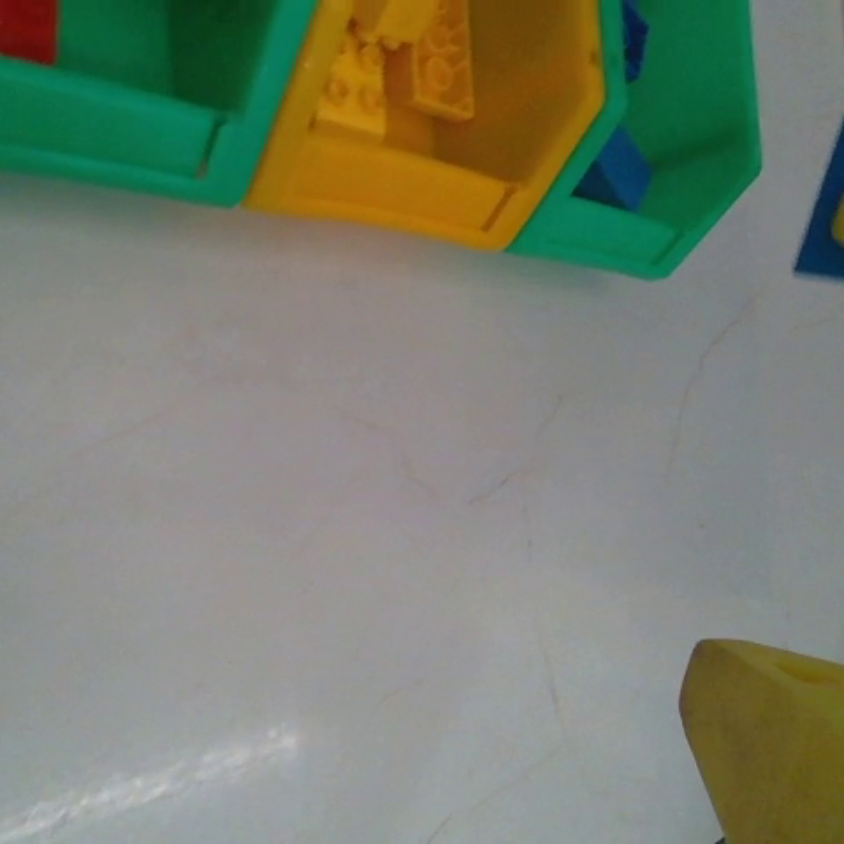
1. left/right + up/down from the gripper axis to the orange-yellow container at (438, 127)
Right by 0.046 m; up by 0.057 m.
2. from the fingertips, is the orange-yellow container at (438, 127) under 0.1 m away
Nope.
